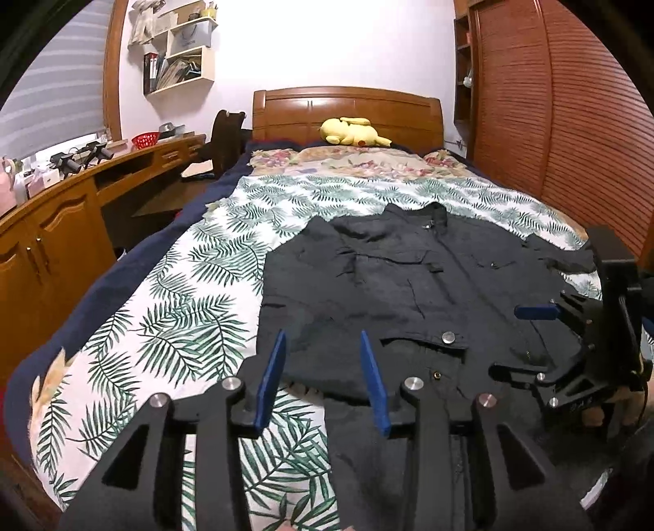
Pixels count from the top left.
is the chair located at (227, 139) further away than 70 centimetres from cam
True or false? True
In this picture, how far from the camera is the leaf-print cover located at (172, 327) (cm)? 30.5 centimetres
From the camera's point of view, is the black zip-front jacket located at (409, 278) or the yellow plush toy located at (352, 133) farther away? The yellow plush toy
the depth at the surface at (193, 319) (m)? 0.320 metres
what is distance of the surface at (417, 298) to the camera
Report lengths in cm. 33.6 centimetres
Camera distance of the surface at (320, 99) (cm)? 153.9 centimetres
